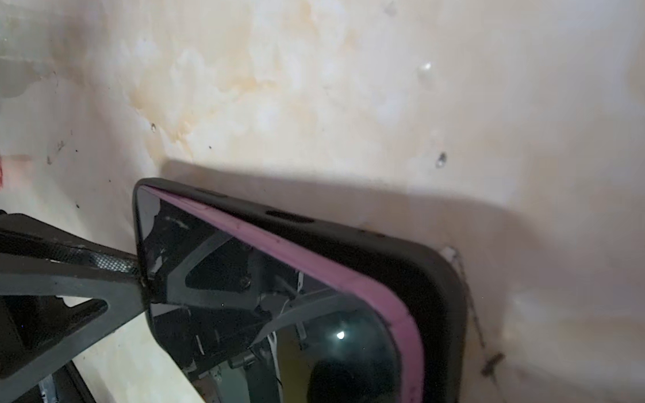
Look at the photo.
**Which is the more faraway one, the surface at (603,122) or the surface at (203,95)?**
the surface at (203,95)

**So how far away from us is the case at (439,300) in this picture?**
approximately 8.5cm

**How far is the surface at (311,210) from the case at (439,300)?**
approximately 4.5cm

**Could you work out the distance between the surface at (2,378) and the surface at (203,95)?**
approximately 13.8cm

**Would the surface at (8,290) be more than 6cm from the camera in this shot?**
yep

